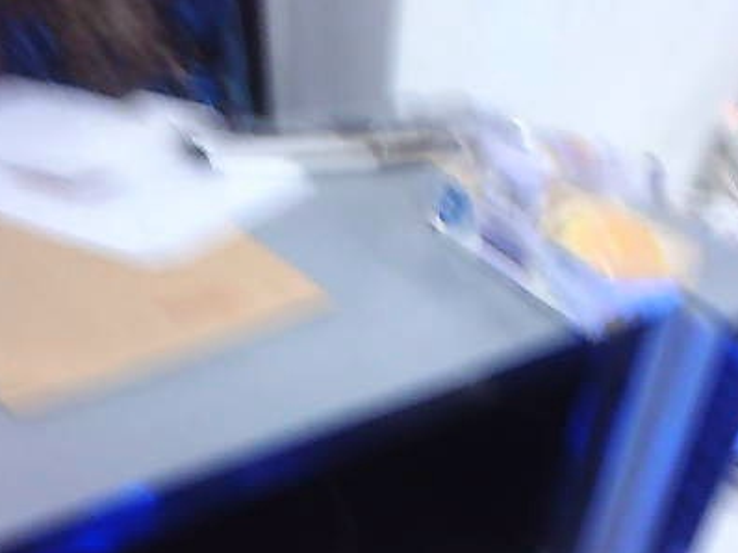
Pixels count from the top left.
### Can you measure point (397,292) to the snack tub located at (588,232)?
around 9.6 cm

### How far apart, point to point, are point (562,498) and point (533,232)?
around 18.6 cm

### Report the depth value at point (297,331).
around 37.7 cm

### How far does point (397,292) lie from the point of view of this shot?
around 41.3 cm

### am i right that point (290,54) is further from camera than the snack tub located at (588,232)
yes

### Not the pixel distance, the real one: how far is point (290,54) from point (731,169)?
around 60.4 cm

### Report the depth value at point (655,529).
around 49.8 cm

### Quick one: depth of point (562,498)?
around 49.9 cm

